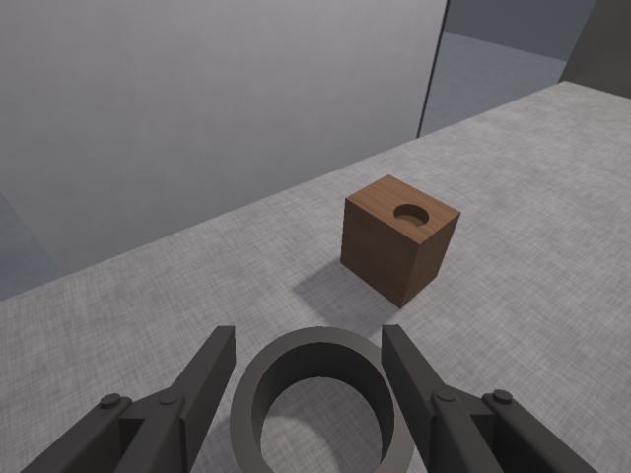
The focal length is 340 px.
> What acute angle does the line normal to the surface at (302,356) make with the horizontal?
Roughly 0 deg
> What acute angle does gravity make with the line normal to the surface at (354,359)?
Roughly 90 deg
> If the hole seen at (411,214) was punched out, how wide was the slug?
Roughly 2.7 cm
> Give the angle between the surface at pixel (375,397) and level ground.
Roughly 90 deg
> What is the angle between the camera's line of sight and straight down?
Roughly 47 deg
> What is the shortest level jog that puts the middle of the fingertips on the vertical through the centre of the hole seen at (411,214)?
Roughly 14.5 cm
